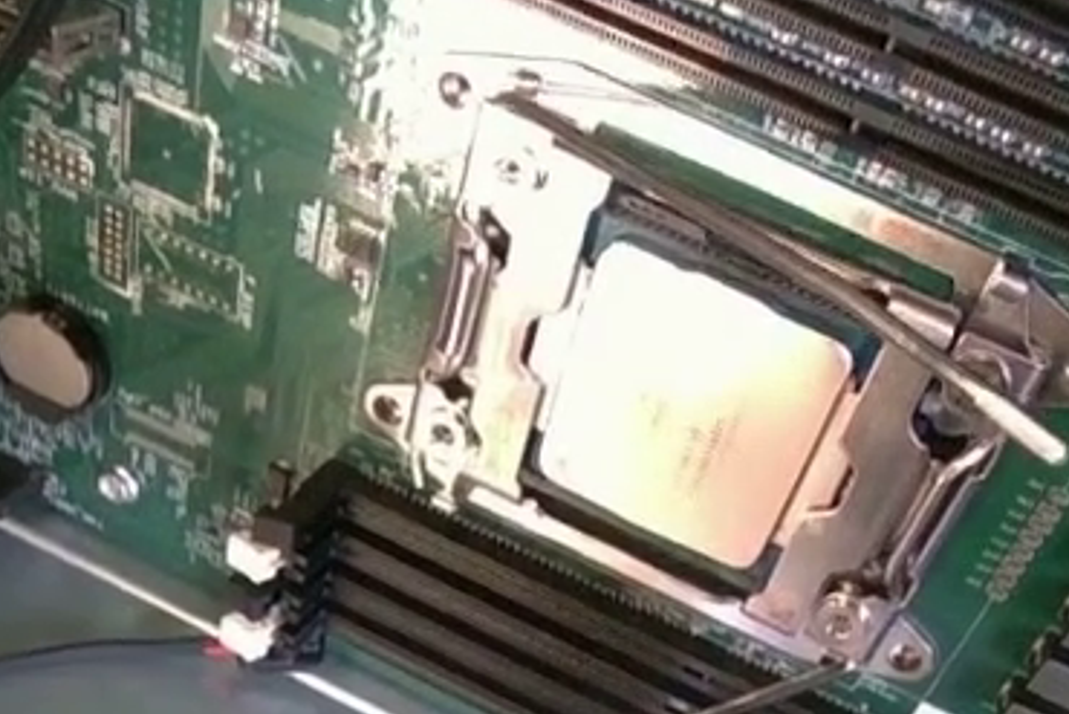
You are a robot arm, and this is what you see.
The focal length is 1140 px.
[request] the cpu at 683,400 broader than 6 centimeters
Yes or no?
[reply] No.
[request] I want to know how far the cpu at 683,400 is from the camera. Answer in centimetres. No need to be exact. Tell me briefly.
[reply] Depth: 16 centimeters.
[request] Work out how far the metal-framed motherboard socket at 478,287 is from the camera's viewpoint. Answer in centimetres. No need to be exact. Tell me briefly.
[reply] Depth: 16 centimeters.
